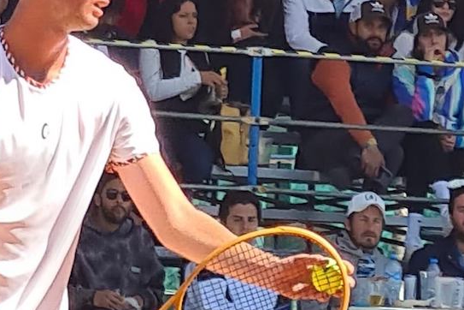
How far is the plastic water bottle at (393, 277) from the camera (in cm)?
719.1
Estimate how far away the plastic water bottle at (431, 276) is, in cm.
723.8
